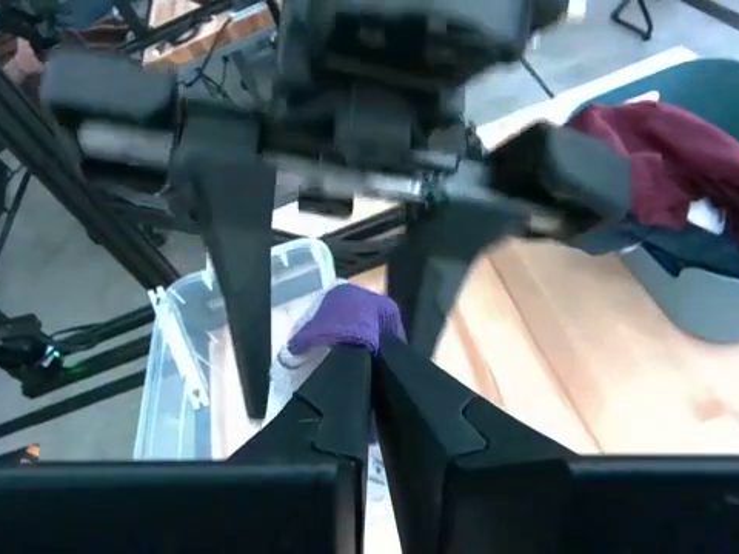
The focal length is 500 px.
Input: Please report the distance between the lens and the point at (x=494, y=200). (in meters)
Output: 0.183 m
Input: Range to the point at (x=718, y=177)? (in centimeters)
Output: 40.4 cm
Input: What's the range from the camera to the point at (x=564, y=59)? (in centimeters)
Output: 218.4 cm
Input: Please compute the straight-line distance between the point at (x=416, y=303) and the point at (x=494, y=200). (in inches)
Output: 2.0 in
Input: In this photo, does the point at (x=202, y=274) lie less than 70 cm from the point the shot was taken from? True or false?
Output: True
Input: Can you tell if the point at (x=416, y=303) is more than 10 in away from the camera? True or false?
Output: False
